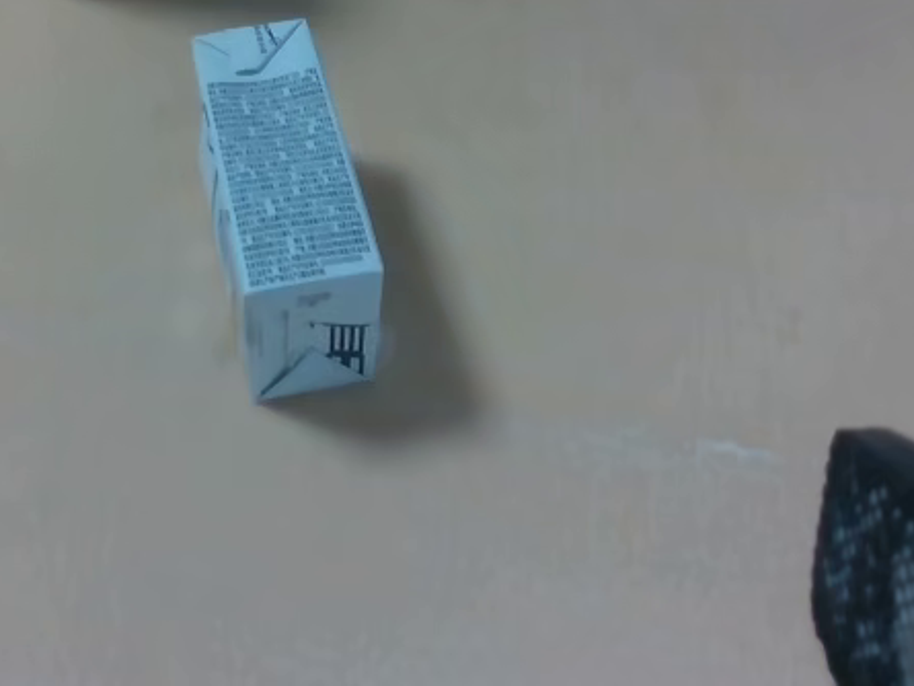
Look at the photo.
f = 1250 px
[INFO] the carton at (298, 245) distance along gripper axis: 23 centimeters
